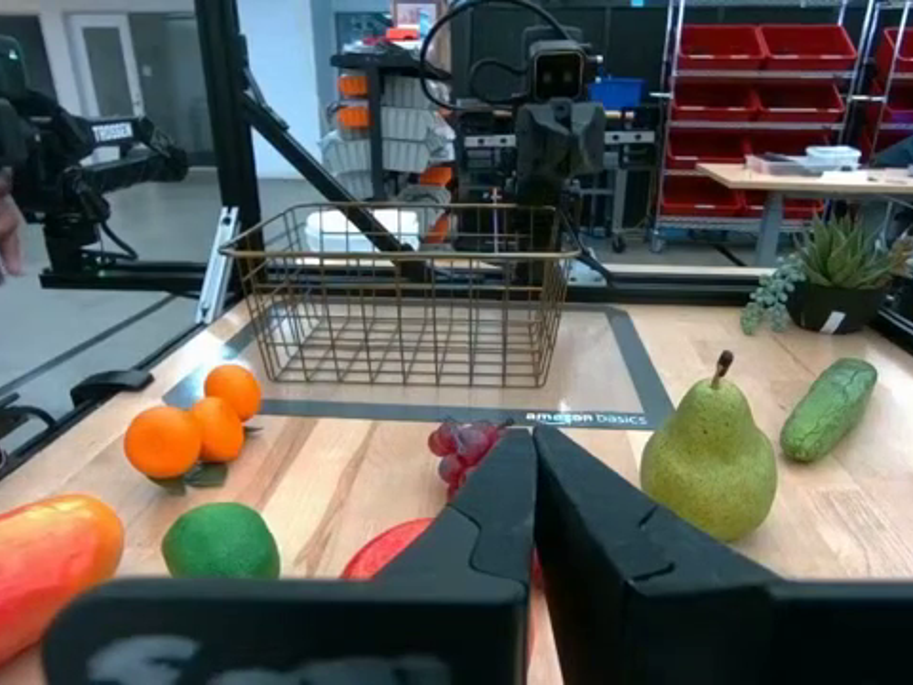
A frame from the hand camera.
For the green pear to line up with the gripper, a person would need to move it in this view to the left.
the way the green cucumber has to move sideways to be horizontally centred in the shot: left.
